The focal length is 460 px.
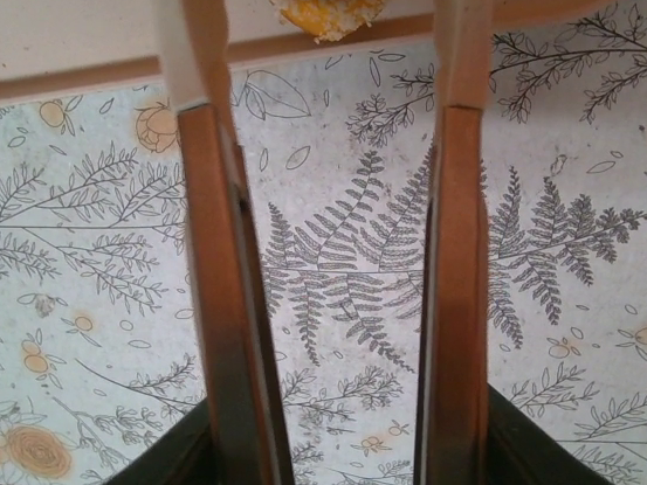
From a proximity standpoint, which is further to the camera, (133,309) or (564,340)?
(133,309)

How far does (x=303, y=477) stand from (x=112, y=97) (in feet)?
0.657

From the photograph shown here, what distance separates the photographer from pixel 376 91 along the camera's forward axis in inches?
6.26

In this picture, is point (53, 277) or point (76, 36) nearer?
point (76, 36)

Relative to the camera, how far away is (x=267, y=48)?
0.156 meters

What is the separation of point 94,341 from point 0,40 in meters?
0.134

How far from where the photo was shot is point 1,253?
213mm

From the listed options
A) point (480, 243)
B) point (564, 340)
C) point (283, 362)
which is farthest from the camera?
point (283, 362)

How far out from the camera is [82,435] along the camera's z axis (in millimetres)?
251

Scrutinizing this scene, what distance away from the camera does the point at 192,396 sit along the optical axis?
0.227 m

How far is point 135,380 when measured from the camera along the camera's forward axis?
0.752 feet

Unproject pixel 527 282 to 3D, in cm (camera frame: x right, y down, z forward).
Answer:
(8.0, 1.6, 17.6)

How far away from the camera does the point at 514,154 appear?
15.9 cm

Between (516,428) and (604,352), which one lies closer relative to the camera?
(516,428)

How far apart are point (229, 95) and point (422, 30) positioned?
8.9 cm

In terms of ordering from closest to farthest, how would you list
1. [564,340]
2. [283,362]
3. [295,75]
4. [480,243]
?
[480,243], [295,75], [564,340], [283,362]

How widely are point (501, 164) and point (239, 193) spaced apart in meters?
0.116

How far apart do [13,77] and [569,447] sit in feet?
0.918

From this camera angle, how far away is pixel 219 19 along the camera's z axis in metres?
0.083

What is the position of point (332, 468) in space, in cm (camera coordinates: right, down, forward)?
(0.5, 11.5, 23.0)

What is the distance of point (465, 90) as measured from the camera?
0.236 feet

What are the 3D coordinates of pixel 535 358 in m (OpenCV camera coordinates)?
(0.089, 0.049, 0.188)

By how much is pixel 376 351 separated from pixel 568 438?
0.320ft
